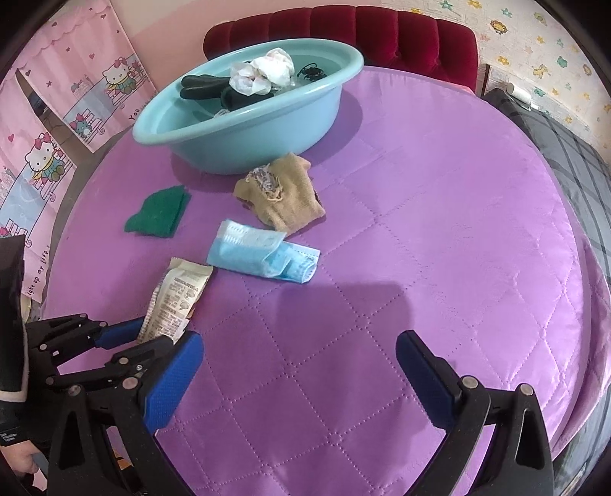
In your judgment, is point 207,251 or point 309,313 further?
point 207,251

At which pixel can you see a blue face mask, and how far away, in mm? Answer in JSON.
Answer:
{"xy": [263, 252], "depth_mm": 156}

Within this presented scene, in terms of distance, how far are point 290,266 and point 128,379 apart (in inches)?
4.69

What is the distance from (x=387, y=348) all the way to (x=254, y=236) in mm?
123

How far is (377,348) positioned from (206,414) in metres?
0.14

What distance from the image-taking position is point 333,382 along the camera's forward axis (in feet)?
0.47

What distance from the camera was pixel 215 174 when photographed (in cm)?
25.0

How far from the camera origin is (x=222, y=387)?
156 millimetres

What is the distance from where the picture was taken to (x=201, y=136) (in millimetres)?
138

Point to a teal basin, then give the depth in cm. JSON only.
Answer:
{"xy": [248, 125], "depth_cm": 15.6}

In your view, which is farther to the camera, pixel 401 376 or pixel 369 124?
pixel 369 124

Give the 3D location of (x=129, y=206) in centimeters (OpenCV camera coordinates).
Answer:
(-24.4, -8.3, 26.2)

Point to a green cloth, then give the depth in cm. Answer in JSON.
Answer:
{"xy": [158, 210], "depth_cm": 22.7}

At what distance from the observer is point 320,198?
206 mm

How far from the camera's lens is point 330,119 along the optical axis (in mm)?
210

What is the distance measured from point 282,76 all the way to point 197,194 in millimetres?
160

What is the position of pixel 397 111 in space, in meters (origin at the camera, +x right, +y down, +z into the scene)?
(0.130, -0.206, 0.246)

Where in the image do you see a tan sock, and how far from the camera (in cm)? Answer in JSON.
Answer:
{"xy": [282, 195], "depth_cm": 16.9}

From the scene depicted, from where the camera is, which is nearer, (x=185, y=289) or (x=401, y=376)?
(x=401, y=376)

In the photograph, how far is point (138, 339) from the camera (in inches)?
6.32

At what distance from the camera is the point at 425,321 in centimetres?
14.5
